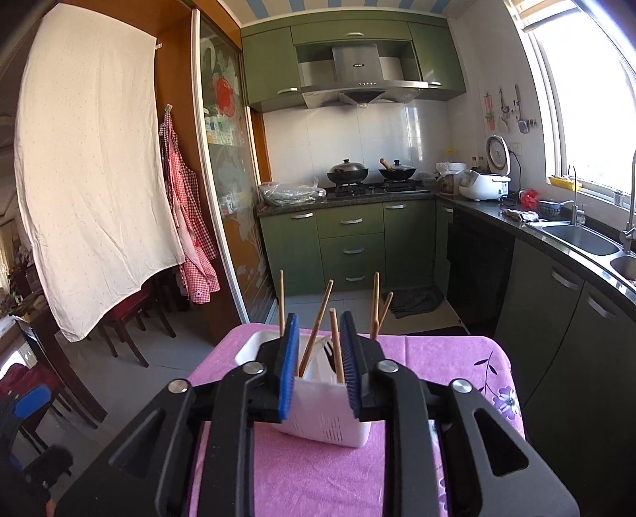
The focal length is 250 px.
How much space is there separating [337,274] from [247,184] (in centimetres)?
93.7

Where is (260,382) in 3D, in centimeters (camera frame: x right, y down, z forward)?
(-1.9, 4.1, 7.5)

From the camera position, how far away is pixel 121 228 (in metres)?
0.817

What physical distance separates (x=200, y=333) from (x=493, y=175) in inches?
90.85

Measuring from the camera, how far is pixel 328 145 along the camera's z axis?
197.9 cm

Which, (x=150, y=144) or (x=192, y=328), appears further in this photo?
(x=192, y=328)

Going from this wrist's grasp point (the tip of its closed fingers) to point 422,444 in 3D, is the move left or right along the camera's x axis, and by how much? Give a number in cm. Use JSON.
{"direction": "right", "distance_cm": 2.5}

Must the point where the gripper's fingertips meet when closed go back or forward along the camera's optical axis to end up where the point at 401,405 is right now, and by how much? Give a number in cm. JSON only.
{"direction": "back", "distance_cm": 7.4}

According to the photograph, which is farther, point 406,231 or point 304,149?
point 304,149

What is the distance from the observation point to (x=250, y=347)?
264 millimetres

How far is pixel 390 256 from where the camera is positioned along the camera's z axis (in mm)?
1770

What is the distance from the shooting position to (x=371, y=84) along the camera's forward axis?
4.529 feet

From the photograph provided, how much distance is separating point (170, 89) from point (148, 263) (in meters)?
0.957

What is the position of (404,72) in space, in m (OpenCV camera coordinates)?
(0.793, -1.691, 1.583)

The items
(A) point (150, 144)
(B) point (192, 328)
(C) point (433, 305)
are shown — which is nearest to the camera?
(A) point (150, 144)

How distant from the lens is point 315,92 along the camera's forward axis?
144.3 cm

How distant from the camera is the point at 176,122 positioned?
990mm

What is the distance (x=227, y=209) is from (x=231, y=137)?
0.517 meters

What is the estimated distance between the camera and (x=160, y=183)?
101.0 cm

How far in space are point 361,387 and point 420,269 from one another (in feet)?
6.248

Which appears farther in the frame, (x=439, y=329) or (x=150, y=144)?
(x=439, y=329)

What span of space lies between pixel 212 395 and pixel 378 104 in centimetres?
233.9

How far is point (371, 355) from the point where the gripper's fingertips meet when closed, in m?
0.049

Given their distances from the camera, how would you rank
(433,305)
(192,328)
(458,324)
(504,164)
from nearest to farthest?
1. (504,164)
2. (458,324)
3. (433,305)
4. (192,328)

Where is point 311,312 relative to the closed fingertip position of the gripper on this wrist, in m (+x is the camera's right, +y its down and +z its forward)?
(-0.034, 0.346, 1.723)

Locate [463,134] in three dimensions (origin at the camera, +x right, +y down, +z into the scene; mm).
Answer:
(1283, -1110, 1625)

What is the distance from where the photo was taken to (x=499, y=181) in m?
1.076
